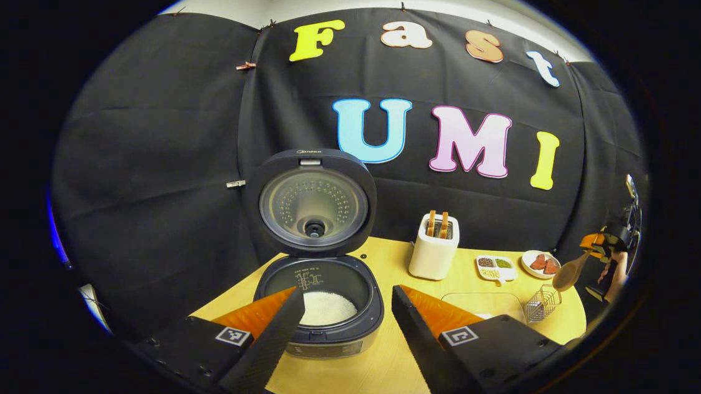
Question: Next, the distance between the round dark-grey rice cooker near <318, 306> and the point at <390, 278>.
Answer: roughly 26.3 cm

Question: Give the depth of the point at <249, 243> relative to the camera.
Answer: It's about 96.4 cm away.

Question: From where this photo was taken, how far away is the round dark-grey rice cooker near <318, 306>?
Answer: It's roughly 36.8 cm from the lens.

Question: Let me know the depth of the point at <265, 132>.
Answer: It's roughly 88.1 cm from the lens.

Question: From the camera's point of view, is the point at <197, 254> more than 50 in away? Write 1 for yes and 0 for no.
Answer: 0

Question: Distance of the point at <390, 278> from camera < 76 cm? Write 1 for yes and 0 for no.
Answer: 1

